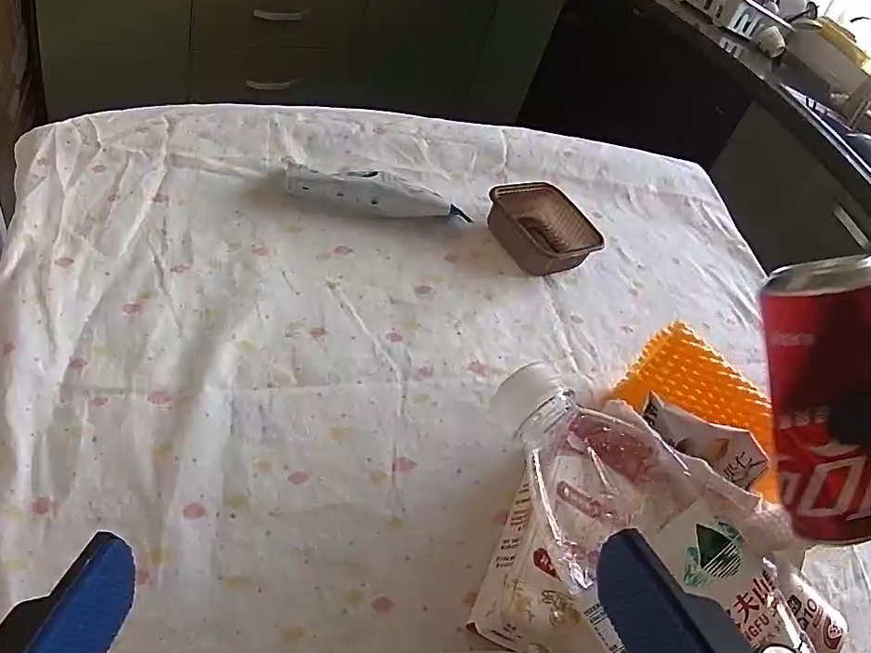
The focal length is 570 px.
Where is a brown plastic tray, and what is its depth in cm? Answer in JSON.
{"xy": [546, 229], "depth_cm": 36.7}
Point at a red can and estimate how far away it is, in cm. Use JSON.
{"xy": [835, 404], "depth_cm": 16.1}
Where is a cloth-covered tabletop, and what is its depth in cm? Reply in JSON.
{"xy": [272, 422], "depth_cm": 26.3}
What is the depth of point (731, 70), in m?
0.785
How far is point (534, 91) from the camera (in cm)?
134.2
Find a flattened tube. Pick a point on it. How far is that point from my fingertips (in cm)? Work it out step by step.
Where the fingertips would meet: pixel (357, 532), depth ~ 13.1 cm
Flattened tube: pixel (374, 196), depth ~ 34.4 cm
Forward = object depth - fingertip depth = 34.4 - 13.1 = 21.3 cm
Right of the fingertips ~ 1.0 cm
Down from the fingertips ~ -15.1 cm
Total distance = sqrt(forward**2 + right**2 + down**2) = sqrt(21.3**2 + 1.0**2 + (-15.1)**2) = 26.1 cm
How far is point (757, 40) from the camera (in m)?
0.961
